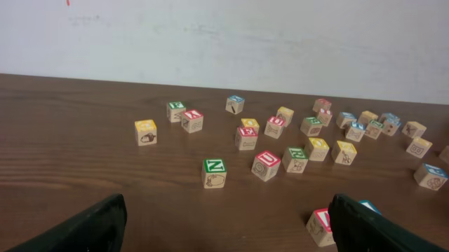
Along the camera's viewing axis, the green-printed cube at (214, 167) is 311 millimeters out.
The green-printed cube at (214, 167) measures 32 millimeters across.
